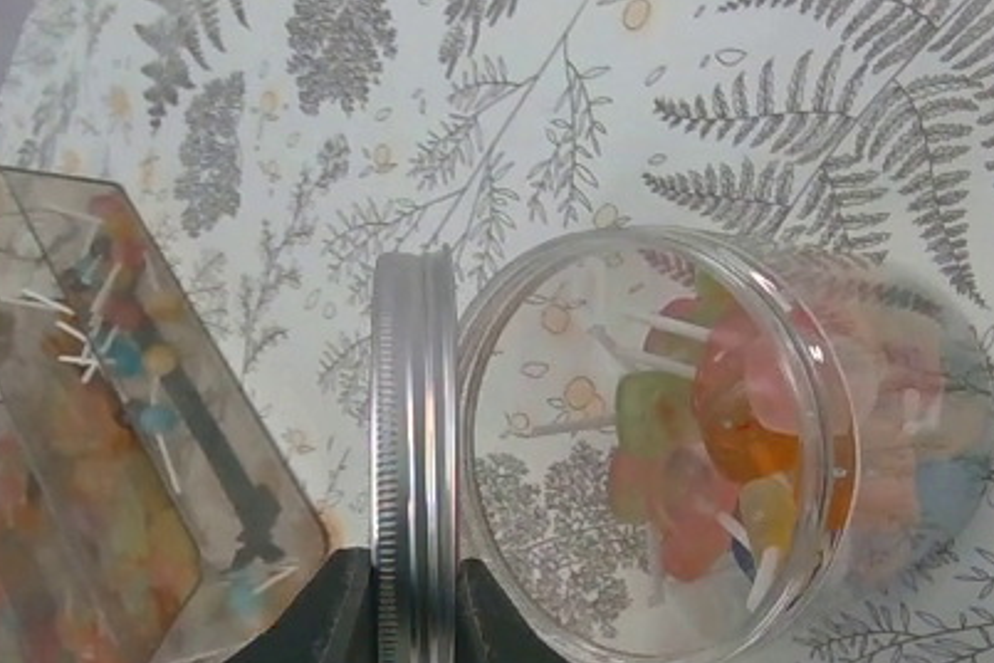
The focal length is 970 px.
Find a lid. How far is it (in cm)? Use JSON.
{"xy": [414, 288], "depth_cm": 14.3}
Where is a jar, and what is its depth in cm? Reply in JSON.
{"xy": [725, 436], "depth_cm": 17.4}
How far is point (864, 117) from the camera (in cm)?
23.0
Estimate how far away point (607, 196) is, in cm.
28.2
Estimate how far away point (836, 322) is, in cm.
17.8
